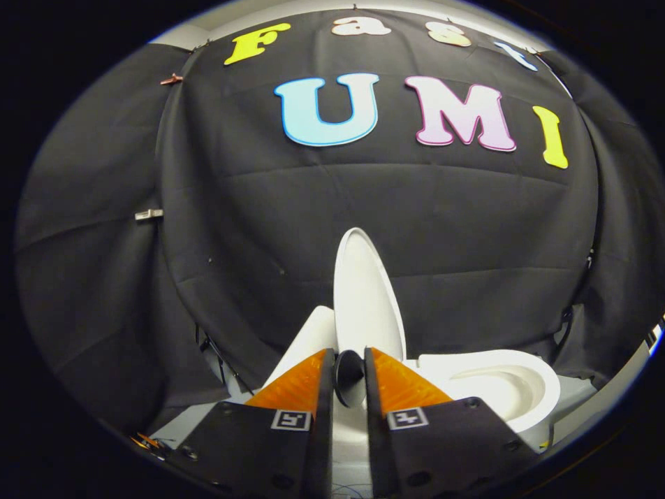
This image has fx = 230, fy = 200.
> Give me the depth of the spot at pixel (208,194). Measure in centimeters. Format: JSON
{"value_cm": 17.9}
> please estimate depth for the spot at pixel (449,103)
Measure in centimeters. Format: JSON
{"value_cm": 12.2}
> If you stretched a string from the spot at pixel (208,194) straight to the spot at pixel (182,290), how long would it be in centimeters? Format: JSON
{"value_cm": 12.7}
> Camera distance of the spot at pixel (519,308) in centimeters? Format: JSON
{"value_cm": 17.4}
